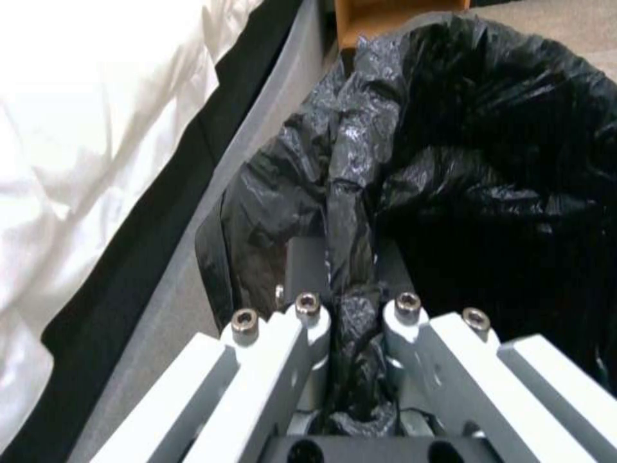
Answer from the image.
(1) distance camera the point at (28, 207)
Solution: 22.0 cm
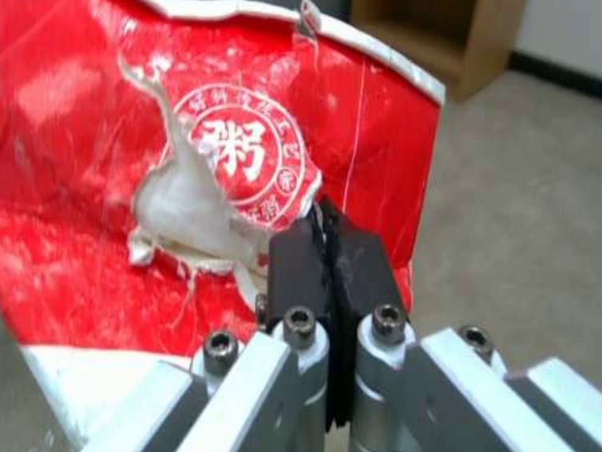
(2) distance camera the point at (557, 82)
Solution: 119.1 cm
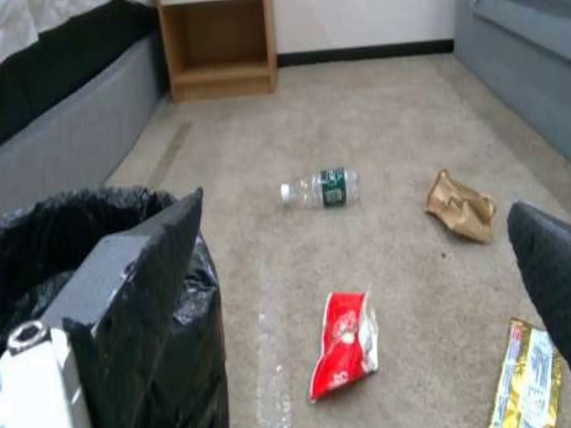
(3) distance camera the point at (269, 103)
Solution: 150.1 cm
